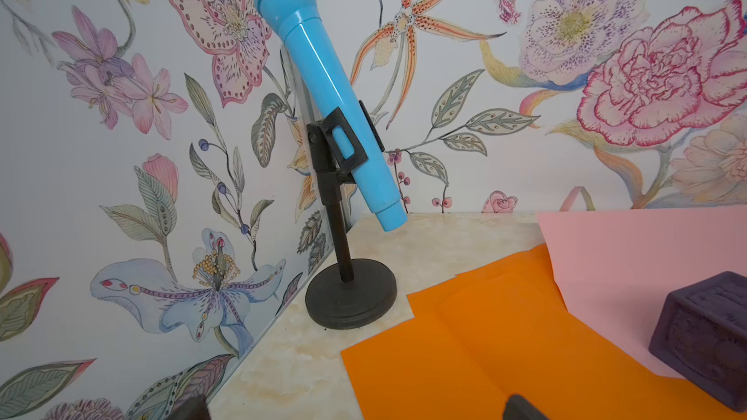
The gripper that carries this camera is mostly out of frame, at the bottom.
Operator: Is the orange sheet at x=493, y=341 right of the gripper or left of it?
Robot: right
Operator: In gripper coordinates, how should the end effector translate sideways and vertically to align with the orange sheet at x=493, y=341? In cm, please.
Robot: 12.0 centimeters to the right / 10.2 centimeters down
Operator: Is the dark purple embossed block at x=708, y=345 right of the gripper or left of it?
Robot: right
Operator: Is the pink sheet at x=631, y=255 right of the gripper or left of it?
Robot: right
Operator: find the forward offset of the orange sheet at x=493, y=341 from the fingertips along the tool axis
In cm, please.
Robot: 13.7 centimeters
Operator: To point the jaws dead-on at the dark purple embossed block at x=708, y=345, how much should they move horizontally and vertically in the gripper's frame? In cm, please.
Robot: 22.8 centimeters to the right / 5.5 centimeters down
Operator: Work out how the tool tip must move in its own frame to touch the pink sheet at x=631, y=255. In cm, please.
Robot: 29.5 centimeters to the right / 6.8 centimeters down / 22.1 centimeters forward
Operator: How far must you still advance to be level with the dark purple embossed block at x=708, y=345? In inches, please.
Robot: 3.3 inches
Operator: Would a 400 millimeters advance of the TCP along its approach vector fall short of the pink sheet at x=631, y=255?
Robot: no
